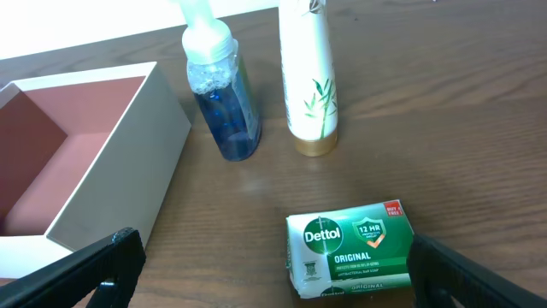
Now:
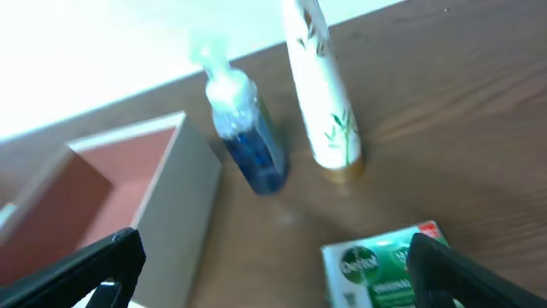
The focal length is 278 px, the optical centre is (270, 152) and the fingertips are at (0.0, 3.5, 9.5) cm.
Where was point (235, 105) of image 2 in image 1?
[213, 59]
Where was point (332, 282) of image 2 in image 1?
[293, 250]
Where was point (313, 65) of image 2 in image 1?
[304, 22]
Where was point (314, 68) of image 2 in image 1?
[304, 26]
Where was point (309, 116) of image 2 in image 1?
[291, 80]
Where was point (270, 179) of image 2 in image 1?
[241, 144]
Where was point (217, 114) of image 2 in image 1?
[192, 65]
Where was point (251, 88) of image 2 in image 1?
[232, 43]
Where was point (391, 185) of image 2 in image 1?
[360, 163]
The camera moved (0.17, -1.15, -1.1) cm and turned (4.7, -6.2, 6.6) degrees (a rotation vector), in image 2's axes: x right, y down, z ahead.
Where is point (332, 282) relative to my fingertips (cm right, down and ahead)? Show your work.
Same point in image 1: (293, 250)
Lens distortion: small
Corrected for the turn = (293, 250) rotated by (-4.7, 6.2, -6.6) degrees = (338, 273)
Parallax in y = 273 − 282 = -9 px, too small to triangulate
Depth by eye ≈ 19.9 cm
Right of the camera = (x − centre x) × depth / focal length = (332 − 270) × 19.9 / 278 = 4.4 cm
Down from the camera = (y − centre y) × depth / focal length = (282 − 152) × 19.9 / 278 = 9.3 cm
Offset = (right, down, depth) − fingertips = (4.4, 9.3, 19.9) − (0.0, 3.5, 9.5) = (4.4, 5.8, 10.4) cm
Would the fingertips close on that exact spot? no
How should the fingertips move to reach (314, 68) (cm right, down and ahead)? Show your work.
Same point in image 1: (304, 26)
Lens distortion: small
Corrected for the turn = (304, 26) rotated by (-4.7, 6.2, -6.6) degrees = (320, 46)
Parallax in y = 46 − 68 = -22 px
Pixels from centre = 46 − 152 = -106 px
Depth = (focal length × move down − pixels from centre × move ahead) / parallax = (278 × (-1.15) − (-106) × (-1.1)) / (-22) = (-319.7 − 116.6) / (-22) = -436.3 / (-22) = 19.8 cm
Right of the camera = (x − centre x) × depth / focal length = (314 − 270) × 19.8 / 278 = 3.1 cm
Down from the camera = (y − centre y) × depth / focal length = (68 − 152) × 19.8 / 278 = -6.0 cm
Offset = (right, down, depth) − fingertips = (3.1, -6.0, 19.8) − (0.0, 3.5, 9.5) = (3.1, -9.5, 10.3) cm
Would the fingertips close on that exact spot? no
